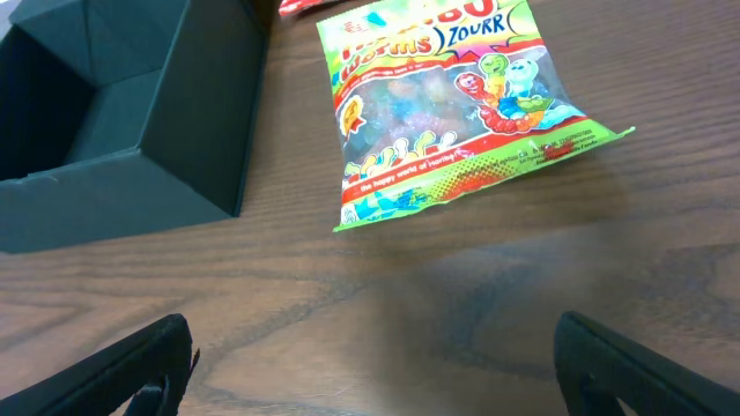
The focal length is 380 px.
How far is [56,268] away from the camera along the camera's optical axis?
274mm

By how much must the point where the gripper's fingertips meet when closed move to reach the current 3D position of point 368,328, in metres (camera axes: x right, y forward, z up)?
(0.001, 0.091, -0.026)

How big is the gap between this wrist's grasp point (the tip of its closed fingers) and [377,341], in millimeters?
93

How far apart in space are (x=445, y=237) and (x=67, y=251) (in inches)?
10.98

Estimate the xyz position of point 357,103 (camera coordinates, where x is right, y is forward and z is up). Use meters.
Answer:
(-0.005, 0.228, 0.062)

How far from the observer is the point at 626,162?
0.605 ft

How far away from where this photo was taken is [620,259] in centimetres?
16.6

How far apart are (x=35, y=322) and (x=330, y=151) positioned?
0.235m

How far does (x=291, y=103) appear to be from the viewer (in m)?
0.278

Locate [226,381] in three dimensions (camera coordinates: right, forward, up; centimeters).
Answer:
(-7.4, 19.6, -9.3)

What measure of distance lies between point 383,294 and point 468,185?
0.229 ft

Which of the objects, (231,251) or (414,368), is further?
(231,251)

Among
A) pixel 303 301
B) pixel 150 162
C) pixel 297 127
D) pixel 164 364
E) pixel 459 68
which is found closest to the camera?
pixel 164 364

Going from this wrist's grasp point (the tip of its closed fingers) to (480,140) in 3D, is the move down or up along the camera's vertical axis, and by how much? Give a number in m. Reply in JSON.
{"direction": "up", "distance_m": 0.068}

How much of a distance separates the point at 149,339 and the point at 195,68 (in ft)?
0.631

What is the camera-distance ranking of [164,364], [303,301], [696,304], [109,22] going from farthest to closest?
[109,22]
[303,301]
[696,304]
[164,364]

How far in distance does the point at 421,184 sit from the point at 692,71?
15.6 centimetres

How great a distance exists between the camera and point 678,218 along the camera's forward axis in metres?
0.167

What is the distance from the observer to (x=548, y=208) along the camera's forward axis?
0.186 meters

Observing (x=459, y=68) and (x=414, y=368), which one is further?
(x=459, y=68)

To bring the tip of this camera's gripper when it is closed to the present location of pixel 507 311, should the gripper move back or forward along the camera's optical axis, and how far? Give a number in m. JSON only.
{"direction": "forward", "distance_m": 0.076}

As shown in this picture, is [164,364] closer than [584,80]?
Yes

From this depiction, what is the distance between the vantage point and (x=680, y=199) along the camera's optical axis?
6.68 inches

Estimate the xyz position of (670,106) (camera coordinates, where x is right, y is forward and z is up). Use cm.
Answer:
(15.6, 19.0, 5.1)

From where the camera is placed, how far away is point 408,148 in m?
0.203

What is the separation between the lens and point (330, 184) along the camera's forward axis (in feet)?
0.766

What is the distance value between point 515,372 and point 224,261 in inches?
6.74
